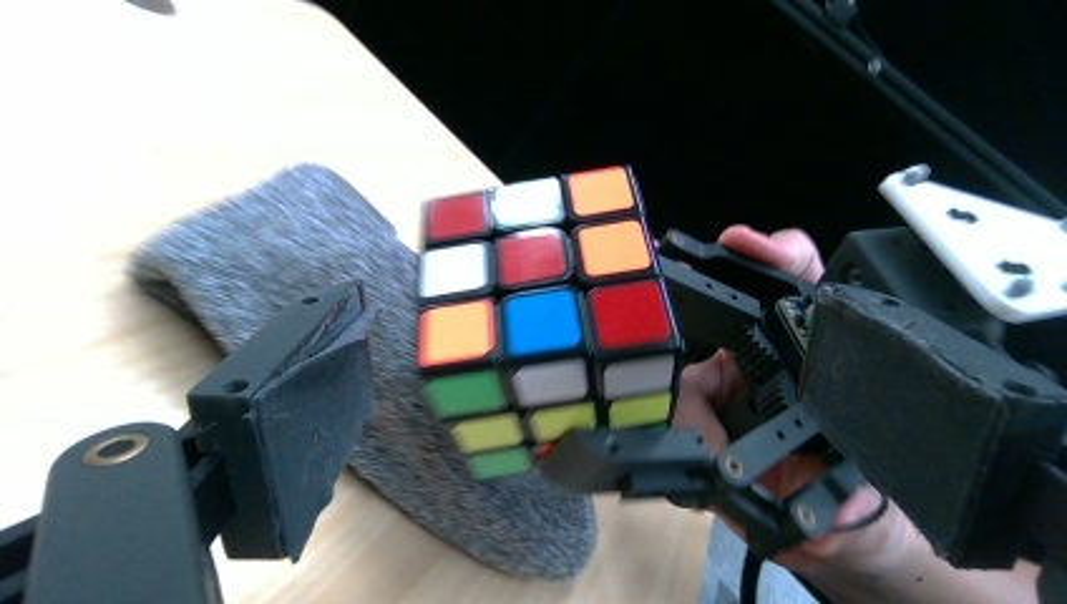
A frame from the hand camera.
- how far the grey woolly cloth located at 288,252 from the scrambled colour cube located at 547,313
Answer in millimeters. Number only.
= 120
